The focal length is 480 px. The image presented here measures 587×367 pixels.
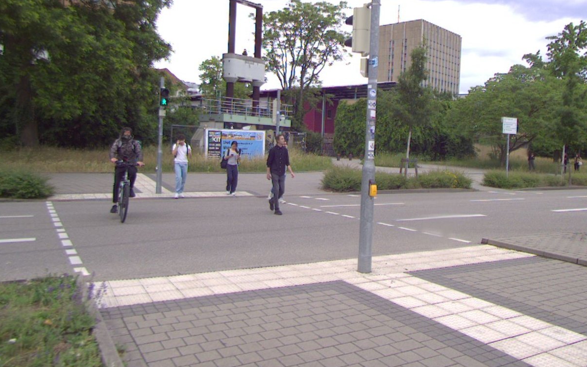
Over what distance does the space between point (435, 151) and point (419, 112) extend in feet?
93.2

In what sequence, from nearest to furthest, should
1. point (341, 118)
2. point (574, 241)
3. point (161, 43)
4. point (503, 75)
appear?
point (574, 241) < point (161, 43) < point (503, 75) < point (341, 118)

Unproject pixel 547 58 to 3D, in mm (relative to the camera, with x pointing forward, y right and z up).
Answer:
(50516, 27536, 13057)

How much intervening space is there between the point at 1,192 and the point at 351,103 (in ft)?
123

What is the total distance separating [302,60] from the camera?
5289 centimetres

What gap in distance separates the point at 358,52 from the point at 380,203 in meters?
8.67

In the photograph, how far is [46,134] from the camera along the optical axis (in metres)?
30.4

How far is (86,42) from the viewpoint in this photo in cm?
1970

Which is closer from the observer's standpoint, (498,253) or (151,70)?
(498,253)

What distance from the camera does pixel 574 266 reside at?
6379 millimetres

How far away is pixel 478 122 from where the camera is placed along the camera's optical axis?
35.4 meters

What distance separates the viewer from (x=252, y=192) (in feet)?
53.2

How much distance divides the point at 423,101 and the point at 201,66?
40.9 meters

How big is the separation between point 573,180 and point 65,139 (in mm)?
29826

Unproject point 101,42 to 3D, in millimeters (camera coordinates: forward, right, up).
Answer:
(20165, -7954, 5626)

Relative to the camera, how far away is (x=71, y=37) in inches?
732

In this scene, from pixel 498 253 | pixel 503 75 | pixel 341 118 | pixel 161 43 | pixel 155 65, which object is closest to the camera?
pixel 498 253

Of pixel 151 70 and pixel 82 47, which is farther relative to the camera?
pixel 151 70

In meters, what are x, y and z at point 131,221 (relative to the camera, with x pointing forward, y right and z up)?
(9.88, -3.24, -0.72)

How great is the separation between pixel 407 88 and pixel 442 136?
2829cm

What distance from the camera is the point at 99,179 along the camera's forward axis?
1738 centimetres

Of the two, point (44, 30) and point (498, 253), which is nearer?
point (498, 253)

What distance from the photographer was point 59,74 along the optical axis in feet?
64.6
